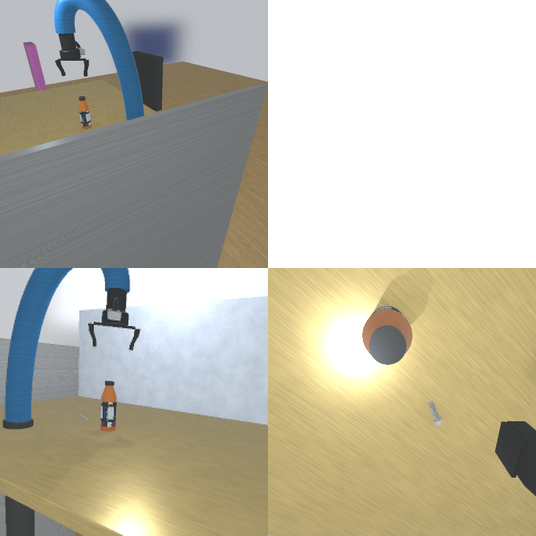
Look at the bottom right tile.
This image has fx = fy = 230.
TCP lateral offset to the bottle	right by 0.005m
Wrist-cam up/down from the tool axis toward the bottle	up
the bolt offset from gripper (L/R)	right by 0.077m
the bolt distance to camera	0.378m
